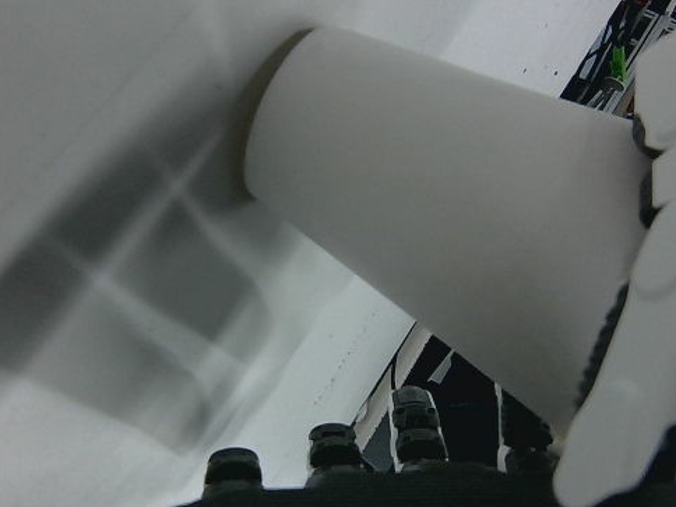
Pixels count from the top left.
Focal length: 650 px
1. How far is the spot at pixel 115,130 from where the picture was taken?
around 134 millimetres
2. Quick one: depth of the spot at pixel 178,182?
around 161 millimetres
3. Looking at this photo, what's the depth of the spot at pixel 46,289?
around 142 millimetres
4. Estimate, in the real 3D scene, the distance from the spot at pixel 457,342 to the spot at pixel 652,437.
around 59 millimetres
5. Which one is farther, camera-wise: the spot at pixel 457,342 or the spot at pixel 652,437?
the spot at pixel 457,342
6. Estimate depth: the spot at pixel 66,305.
around 149 millimetres
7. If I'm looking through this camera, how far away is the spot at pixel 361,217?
around 138 millimetres
